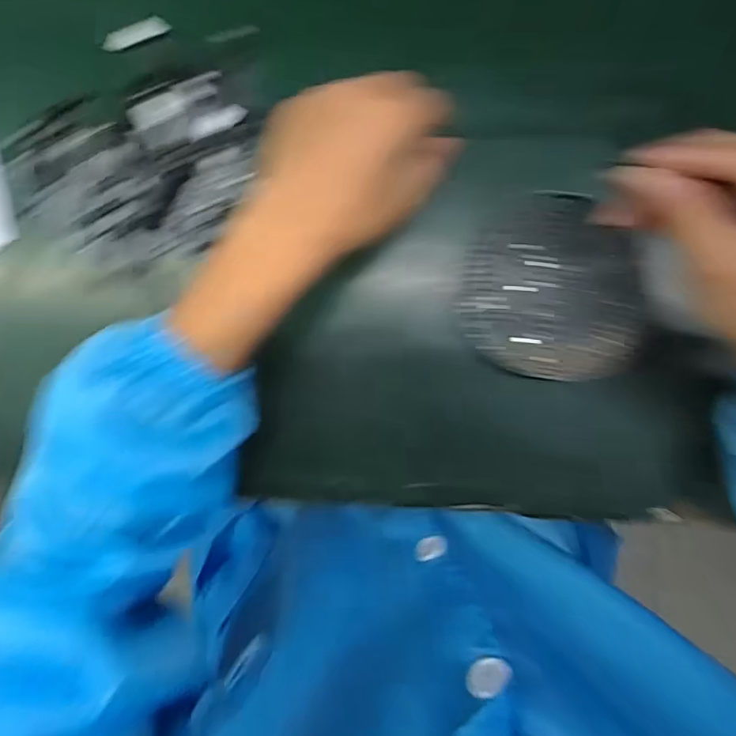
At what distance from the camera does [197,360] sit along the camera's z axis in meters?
0.242

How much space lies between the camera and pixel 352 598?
0.352m

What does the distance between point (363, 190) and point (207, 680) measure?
9.69 inches

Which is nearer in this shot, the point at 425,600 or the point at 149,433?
the point at 149,433

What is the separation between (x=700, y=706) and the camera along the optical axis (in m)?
0.290

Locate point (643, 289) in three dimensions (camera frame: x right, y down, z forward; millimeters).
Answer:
(166, -50, 323)

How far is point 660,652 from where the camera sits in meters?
0.313

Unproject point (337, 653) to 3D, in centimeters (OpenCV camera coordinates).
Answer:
(-1.8, 15.0, 31.0)

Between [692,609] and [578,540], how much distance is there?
0.373 ft

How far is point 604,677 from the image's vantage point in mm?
310

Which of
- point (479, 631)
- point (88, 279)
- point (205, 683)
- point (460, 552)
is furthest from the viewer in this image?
point (460, 552)

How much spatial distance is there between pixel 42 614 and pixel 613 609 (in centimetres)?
29.9

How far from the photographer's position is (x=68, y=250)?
343 mm

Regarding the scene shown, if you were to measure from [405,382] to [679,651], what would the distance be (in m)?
0.201

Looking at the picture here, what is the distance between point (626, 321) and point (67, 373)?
1.032ft

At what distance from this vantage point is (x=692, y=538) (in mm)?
487

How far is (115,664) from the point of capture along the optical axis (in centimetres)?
22.4

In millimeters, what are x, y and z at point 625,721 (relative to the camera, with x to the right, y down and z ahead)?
(124, 167, 291)

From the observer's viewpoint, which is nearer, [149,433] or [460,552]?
[149,433]

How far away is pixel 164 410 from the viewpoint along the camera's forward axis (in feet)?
0.775

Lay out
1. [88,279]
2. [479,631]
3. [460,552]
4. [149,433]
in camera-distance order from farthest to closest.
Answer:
[460,552]
[88,279]
[479,631]
[149,433]

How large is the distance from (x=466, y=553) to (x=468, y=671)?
0.100 metres

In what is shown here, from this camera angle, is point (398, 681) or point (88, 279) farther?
point (88, 279)
